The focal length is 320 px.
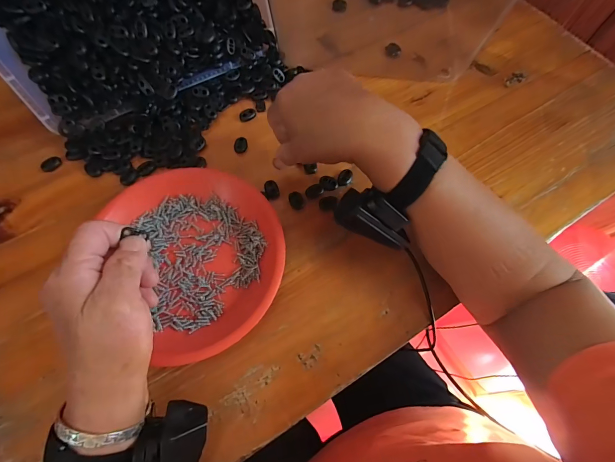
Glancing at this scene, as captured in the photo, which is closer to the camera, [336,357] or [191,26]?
[336,357]

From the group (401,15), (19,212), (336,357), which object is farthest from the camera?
(401,15)

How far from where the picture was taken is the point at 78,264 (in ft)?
0.657

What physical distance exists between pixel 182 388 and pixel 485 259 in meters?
0.284

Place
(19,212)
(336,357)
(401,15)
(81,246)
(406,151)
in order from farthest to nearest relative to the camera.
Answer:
(401,15), (19,212), (336,357), (406,151), (81,246)

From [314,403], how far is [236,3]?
0.462 meters

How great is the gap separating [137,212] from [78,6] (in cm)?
23.2

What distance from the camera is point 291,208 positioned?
14.36 inches

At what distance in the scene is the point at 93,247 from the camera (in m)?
0.211

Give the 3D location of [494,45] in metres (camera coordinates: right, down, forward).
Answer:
(0.281, -0.279, 0.480)

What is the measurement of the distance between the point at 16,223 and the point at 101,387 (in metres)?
0.271

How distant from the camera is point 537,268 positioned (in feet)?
0.824

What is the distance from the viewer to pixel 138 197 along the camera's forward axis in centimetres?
34.7

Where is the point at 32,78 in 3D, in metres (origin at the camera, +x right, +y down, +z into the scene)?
(-0.302, -0.167, 0.350)

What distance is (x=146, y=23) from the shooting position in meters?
0.370

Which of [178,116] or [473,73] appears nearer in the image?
[178,116]

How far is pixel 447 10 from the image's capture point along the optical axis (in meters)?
0.497

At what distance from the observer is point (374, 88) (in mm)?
431

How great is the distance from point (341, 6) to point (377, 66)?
135 millimetres

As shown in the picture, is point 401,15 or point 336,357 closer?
point 336,357

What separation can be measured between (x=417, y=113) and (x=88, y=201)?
42.3 cm

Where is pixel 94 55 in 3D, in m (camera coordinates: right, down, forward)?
(-0.239, -0.197, 0.358)

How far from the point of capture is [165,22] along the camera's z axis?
38.2 centimetres
